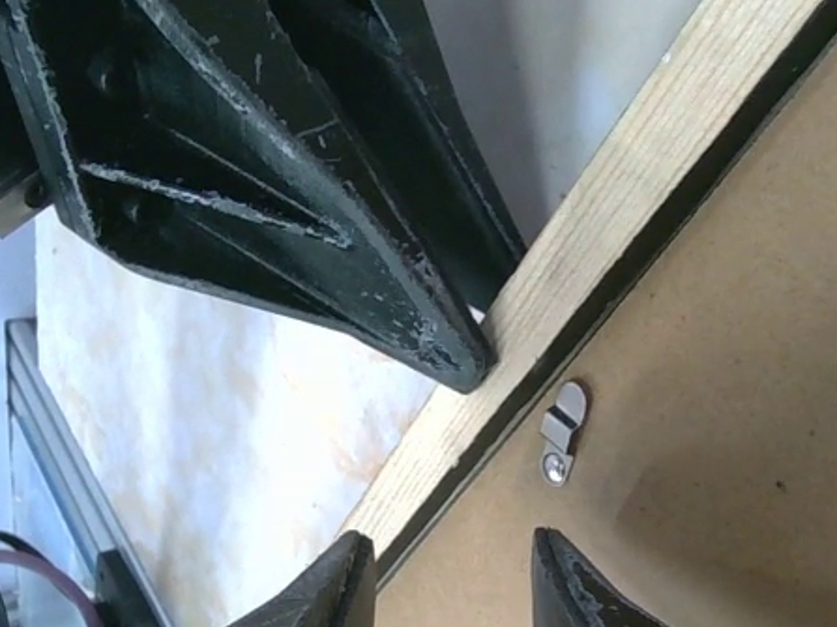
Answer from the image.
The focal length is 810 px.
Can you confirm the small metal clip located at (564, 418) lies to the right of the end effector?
Yes
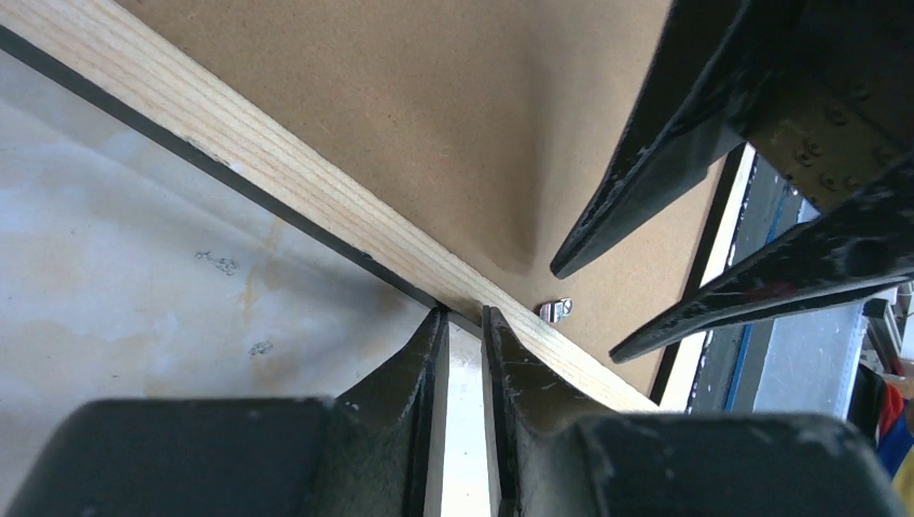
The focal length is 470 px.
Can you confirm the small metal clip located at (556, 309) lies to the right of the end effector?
Yes
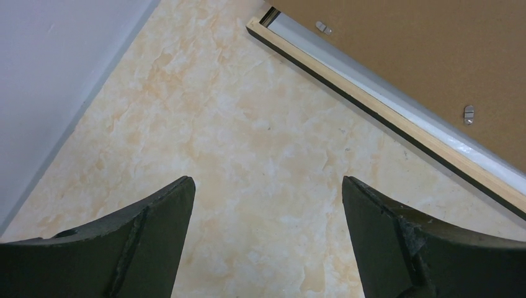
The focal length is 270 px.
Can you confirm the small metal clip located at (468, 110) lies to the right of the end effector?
Yes
